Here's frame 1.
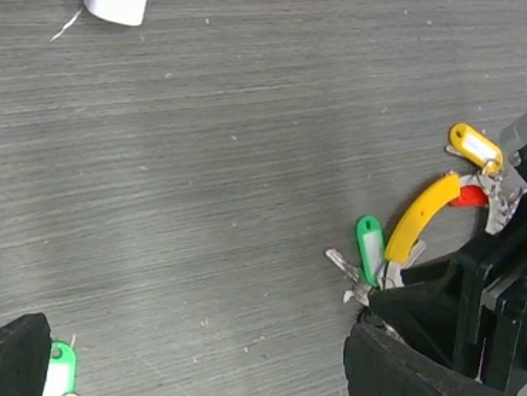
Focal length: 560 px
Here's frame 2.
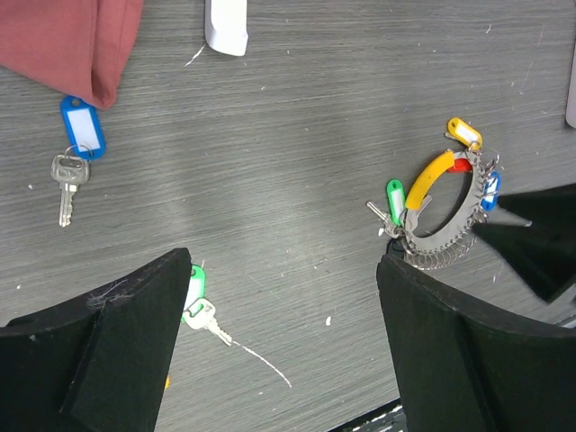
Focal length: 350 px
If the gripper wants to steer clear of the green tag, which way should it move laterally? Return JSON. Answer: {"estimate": "left"}
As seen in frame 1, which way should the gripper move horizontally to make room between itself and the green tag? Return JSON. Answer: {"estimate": "right"}
